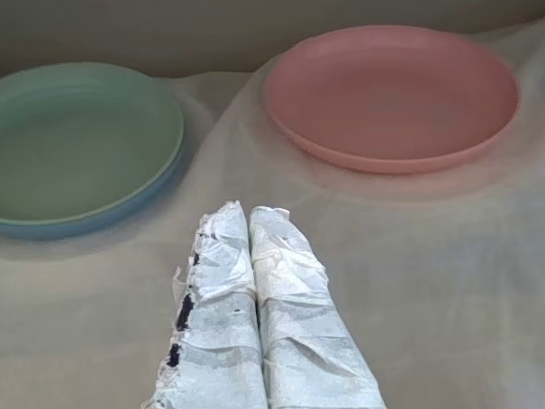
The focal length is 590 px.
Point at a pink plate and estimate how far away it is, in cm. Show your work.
Pixel: (391, 95)
Endpoints: (265, 99), (518, 99)
Span in pixels = 518 − 265 = 253 px
True span ≈ 19.5 cm
Distance = focal length × true span / span in pixels = 590 × 19.5 / 253 = 45.5 cm
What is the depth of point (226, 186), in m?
0.43
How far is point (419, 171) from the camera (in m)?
0.42
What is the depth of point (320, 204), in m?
0.41
